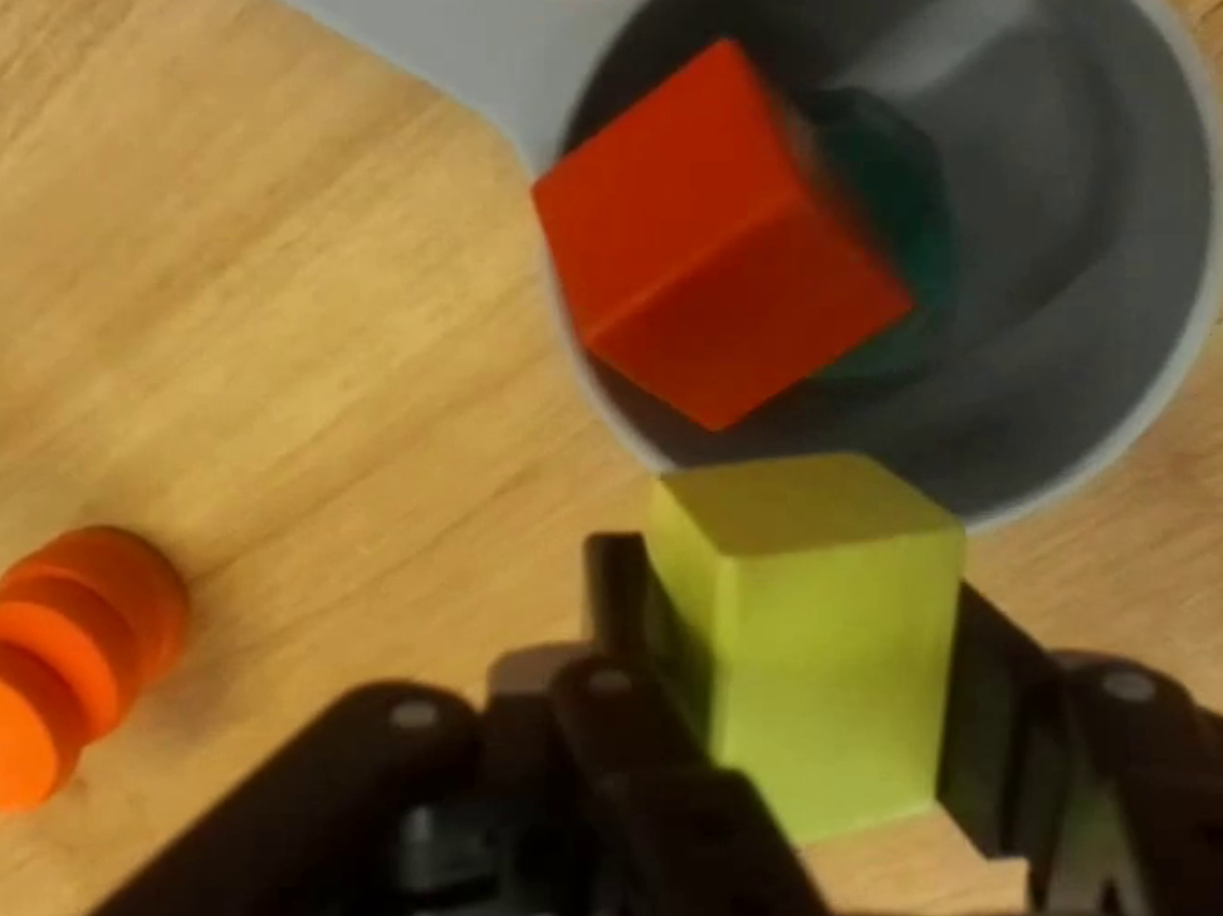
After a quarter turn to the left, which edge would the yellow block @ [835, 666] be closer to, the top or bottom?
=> top
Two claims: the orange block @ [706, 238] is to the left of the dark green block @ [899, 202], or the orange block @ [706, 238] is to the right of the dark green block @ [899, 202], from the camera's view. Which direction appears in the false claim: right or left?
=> right
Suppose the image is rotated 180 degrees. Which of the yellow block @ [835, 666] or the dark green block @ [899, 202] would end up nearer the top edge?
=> the yellow block
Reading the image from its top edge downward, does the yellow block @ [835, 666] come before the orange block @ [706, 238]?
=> no
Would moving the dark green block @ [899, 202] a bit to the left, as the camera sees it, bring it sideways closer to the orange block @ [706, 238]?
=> yes
